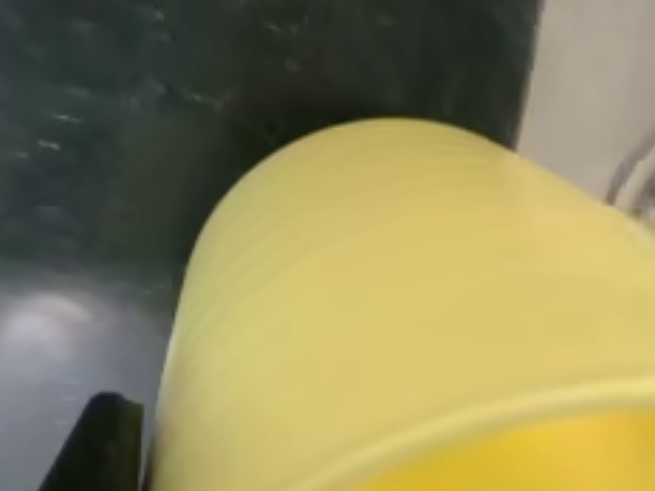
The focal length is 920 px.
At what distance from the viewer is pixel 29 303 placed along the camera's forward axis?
151 millimetres

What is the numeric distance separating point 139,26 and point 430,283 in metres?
0.08

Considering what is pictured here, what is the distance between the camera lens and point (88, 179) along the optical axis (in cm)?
15.0

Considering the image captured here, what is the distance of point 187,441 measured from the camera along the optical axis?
83 millimetres

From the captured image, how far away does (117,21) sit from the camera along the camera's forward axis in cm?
14.5

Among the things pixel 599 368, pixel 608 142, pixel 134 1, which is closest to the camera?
pixel 599 368

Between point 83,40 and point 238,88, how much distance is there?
0.091 feet

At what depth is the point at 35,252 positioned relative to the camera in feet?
0.49

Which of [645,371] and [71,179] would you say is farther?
[71,179]

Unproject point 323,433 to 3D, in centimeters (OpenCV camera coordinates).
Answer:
(-0.1, 1.4, 7.2)

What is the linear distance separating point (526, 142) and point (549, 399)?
0.11 metres

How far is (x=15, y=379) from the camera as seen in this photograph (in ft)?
0.50

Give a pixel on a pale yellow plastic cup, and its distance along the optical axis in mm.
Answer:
(551, 399), 71 mm

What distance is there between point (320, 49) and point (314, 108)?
0.033 feet

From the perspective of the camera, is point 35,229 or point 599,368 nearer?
point 599,368

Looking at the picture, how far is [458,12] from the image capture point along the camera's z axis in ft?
0.54

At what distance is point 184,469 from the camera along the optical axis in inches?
3.10

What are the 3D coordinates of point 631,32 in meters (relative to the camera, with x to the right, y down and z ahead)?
(0.052, -0.038, 0.177)
